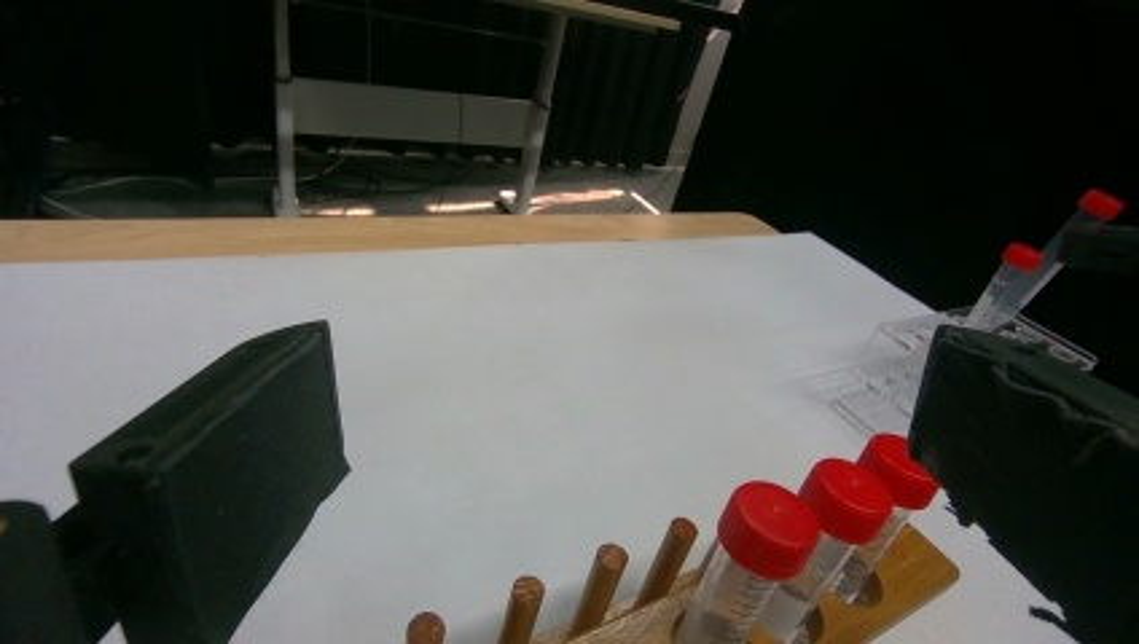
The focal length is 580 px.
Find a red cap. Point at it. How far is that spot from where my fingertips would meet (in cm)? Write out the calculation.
Where the fingertips would meet: at (623, 357), depth ≈ 11.2 cm
Red cap: at (769, 527), depth ≈ 13.0 cm
Ahead = object depth − fingertip depth = 13.0 − 11.2 = 1.8 cm
Right of the fingertips ≈ 3.5 cm
Down from the fingertips ≈ 3.9 cm
Total distance = √(ahead² + right² + down²) = √(1.8² + 3.5² + 3.9²) = 5.5 cm
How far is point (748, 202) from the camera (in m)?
1.605
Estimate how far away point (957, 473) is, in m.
0.078
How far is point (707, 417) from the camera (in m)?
0.371
